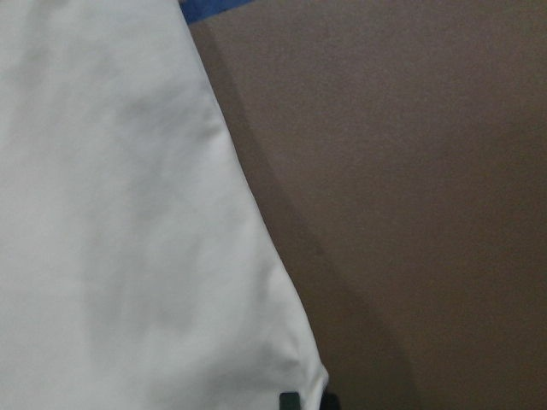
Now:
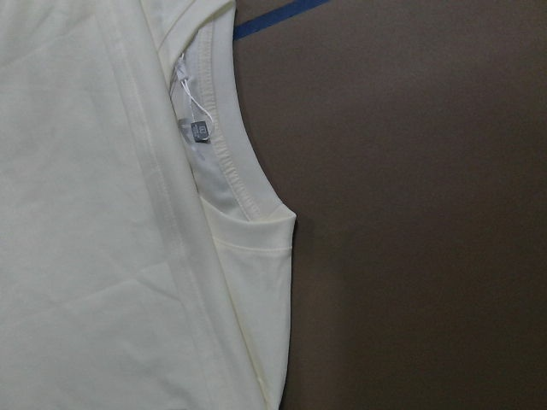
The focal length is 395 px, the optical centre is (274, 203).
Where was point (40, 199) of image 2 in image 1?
out of view
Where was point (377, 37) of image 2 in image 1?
[325, 71]
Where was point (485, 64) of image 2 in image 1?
[506, 126]
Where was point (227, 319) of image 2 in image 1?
out of view
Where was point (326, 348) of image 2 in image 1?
out of view
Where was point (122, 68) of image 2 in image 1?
out of view
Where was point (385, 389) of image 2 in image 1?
out of view
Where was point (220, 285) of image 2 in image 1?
out of view
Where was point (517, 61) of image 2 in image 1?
out of view
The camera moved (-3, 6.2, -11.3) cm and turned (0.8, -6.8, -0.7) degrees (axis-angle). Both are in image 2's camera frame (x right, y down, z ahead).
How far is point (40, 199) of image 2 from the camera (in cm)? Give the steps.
In image 1: out of view, so can't triangulate
Depth by eye ≈ 33.1 cm
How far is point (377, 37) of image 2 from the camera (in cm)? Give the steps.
In image 1: (325, 71)
Lens distortion: small
With the camera's turn undone = (325, 71) rotated by (-0.8, 6.8, 0.7) degrees = (375, 75)
Shift in y = 75 - 37 = 38 px
Pixels from centre = 75 - 203 = -128 px
Depth = (focal length × move down - pixels from centre × move ahead) / shift = (395 × 6.2 - (-128) × (-11.3)) / 38 = (2449 - 1446.4) / 38 = 1002.6 / 38 = 26.4 cm
